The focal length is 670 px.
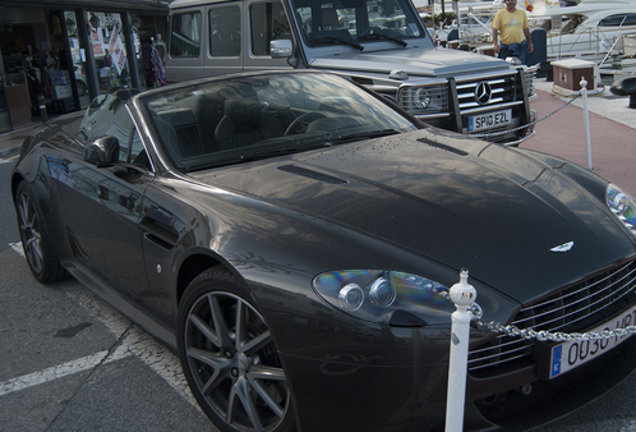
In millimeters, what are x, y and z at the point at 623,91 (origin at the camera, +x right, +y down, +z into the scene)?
(5005, -2037, 10835)

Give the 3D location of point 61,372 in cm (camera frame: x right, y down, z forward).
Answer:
(-132, 81, 350)

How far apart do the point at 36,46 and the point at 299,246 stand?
19.5m

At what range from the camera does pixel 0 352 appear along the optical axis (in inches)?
151

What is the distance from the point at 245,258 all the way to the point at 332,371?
0.56m

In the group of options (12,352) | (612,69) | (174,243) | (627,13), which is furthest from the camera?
(627,13)

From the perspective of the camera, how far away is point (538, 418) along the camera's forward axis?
2.25 meters

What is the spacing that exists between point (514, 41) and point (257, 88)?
9.52 m

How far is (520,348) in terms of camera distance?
2.23 m

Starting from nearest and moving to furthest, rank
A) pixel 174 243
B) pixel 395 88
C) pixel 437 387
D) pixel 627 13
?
1. pixel 437 387
2. pixel 174 243
3. pixel 395 88
4. pixel 627 13

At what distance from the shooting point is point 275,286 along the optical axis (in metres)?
2.37

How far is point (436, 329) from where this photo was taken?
2.14 metres

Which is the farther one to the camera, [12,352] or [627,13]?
[627,13]

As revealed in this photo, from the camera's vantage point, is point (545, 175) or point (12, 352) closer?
point (545, 175)

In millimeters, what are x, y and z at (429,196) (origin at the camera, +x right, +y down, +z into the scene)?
(465, -82, 2780)

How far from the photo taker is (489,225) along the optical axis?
2563 mm

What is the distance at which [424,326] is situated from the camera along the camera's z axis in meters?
2.15

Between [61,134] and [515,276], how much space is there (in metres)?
3.42

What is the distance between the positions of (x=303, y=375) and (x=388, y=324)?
36cm

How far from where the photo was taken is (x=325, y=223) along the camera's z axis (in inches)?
100

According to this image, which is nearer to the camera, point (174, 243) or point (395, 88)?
point (174, 243)

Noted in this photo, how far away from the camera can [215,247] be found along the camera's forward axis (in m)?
2.64

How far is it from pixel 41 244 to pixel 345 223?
2.85 m
